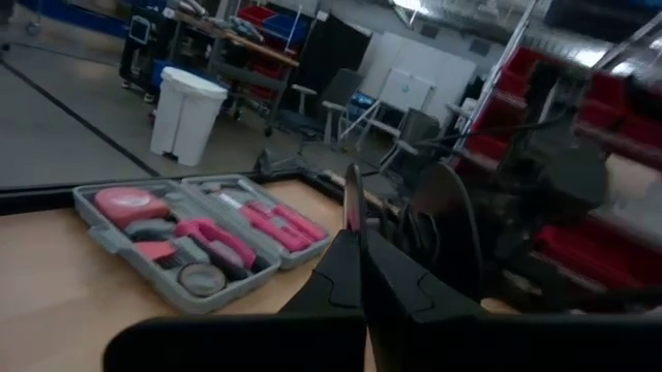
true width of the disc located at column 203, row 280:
0.041 metres
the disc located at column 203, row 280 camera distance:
0.305 metres
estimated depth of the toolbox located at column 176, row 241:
0.340 metres
